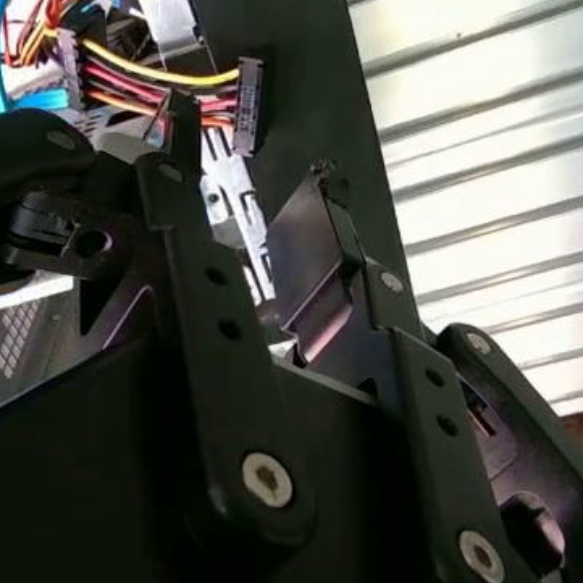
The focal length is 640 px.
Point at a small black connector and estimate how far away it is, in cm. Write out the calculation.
Pixel: (252, 68)
Opposite edges: (246, 155), (249, 57)
Size in pixels = √((249 − 246)² + (155 − 57)²) = 98 px
Actual size ≈ 2.4 cm
Distance from the camera = focal length × actual size ÷ size in pixels = 640 × 2.4 ÷ 98 = 15.7 cm
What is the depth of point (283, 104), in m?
0.169
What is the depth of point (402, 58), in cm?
33.4
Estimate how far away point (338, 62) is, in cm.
16.2
